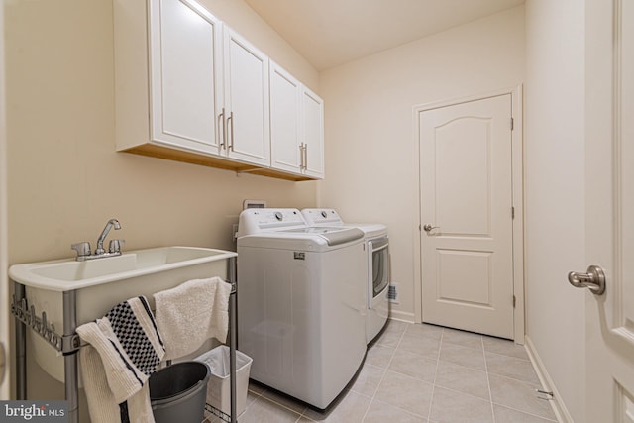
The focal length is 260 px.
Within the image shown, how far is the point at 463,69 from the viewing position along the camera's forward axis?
7.71ft

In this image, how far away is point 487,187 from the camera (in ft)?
7.41

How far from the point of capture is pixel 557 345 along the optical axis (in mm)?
1423

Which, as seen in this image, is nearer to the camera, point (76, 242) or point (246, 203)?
point (76, 242)

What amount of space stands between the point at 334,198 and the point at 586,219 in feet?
7.84

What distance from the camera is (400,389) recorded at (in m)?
1.59

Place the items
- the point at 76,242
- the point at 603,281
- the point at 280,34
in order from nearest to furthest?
the point at 603,281
the point at 76,242
the point at 280,34

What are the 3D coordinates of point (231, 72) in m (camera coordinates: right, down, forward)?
(-0.50, -0.81, 1.53)

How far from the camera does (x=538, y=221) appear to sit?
177 centimetres

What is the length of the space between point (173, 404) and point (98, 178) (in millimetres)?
1051

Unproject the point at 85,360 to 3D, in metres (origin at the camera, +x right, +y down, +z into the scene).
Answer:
(-0.64, 0.41, 0.73)

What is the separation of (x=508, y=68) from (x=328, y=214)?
6.39ft

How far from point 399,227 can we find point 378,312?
0.85 metres

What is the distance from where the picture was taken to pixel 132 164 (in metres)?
1.38

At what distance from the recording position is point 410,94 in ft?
8.46

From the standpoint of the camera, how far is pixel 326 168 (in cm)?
310

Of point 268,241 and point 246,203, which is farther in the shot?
point 246,203

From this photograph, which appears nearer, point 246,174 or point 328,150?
point 246,174

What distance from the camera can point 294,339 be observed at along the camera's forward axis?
144 cm

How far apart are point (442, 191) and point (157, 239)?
7.49ft

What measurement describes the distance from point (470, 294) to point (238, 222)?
6.80ft

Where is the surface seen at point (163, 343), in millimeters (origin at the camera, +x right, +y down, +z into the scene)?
(-511, 439, 879)

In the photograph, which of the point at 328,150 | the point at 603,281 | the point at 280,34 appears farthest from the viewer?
the point at 328,150
